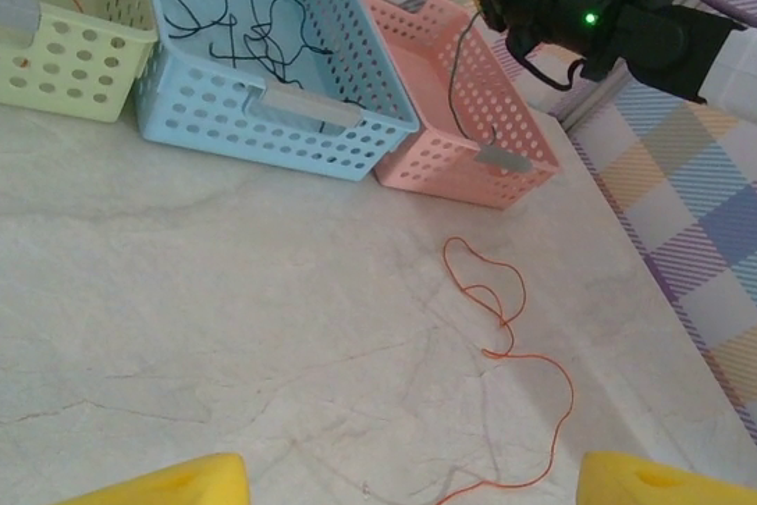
Horizontal direction for moving the pink basket at (439,162) to the light-blue plastic basket at (203,105)? (left/right)
left
Which vertical direction in the image takes the gripper toward the light-blue plastic basket at (203,105), down or up?
up
Say the robot moves its gripper 34 cm forward in the direction it's pointing. Would the fingertips end up past where they'd be level with the pink basket at (439,162)?
No
